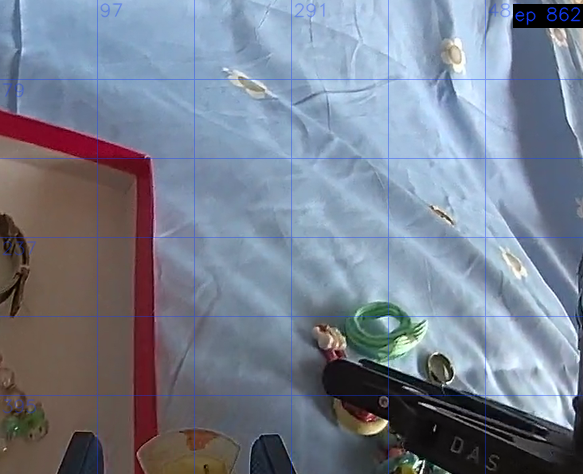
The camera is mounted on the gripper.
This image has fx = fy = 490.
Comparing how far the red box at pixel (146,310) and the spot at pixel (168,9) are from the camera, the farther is the spot at pixel (168,9).
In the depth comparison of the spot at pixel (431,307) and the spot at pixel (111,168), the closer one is the spot at pixel (111,168).
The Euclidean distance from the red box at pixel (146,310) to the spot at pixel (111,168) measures 99 mm.
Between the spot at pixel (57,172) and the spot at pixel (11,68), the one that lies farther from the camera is the spot at pixel (11,68).
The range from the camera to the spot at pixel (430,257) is 378 mm.
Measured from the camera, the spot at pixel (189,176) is 297 mm away.
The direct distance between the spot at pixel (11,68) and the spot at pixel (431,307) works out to 332 mm.
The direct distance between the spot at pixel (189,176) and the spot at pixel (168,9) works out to 209 mm.
